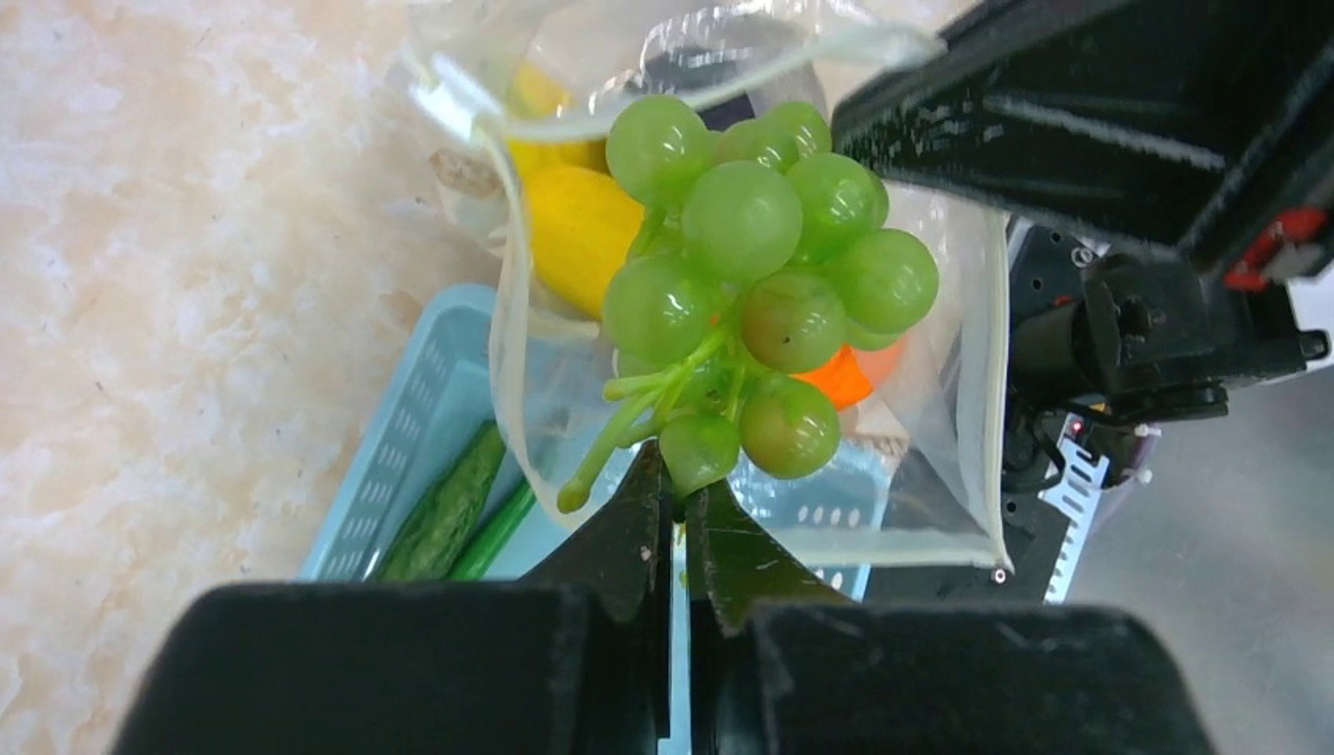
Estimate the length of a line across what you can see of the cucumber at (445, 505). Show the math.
Physical size: about 2.6 cm
Edge pixels: (425, 494), (475, 523)
Size in pixels = sqrt((475 - 425)^2 + (523 - 494)^2) = 58 px
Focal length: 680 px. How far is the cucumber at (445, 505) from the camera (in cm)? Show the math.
Distance = focal length * physical size / size in pixels = 680 * 2.6 / 58 = 30.5 cm
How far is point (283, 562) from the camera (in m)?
0.305
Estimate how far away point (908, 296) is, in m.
0.119
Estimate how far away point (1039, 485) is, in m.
0.412
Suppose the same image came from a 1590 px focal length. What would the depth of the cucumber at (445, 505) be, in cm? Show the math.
Distance = focal length * physical size / size in pixels = 1590 * 2.6 / 58 = 71.3 cm
